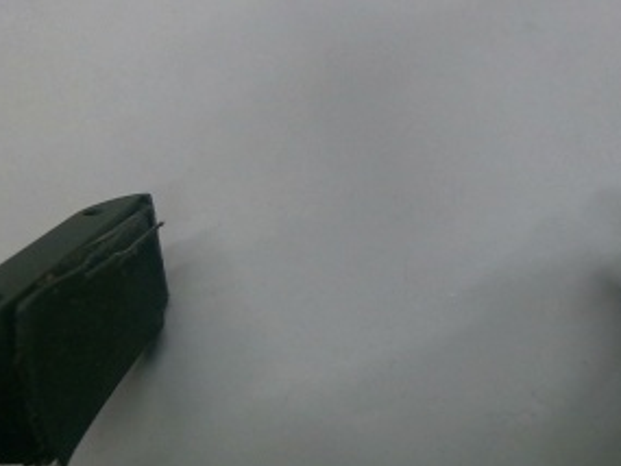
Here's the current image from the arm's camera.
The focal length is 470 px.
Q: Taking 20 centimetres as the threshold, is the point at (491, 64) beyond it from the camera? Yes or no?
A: No
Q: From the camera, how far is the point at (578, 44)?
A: That's 13.4 centimetres.
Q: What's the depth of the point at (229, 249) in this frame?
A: Roughly 12.3 centimetres from the viewpoint.
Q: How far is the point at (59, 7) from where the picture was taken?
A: Looks like 15.4 centimetres.
